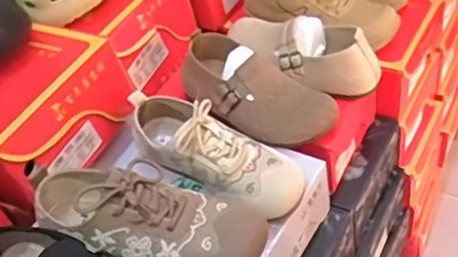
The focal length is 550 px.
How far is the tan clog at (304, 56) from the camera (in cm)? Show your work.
Edge pixels: (227, 31), (381, 70)
Actual size ~ 21.7 cm
Size in the image = sqrt((381 - 227)**2 + (70 - 31)**2) = 159 px
Depth = focal length * actual size / size in the image = 550 * 21.7 / 159 = 75.1 cm
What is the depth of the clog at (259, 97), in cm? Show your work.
Edge pixels: (189, 43), (333, 127)
Actual size ~ 21.1 cm
Size in the image = sqrt((333 - 189)**2 + (127 - 43)**2) = 167 px
Depth = focal length * actual size / size in the image = 550 * 21.1 / 167 = 69.5 cm
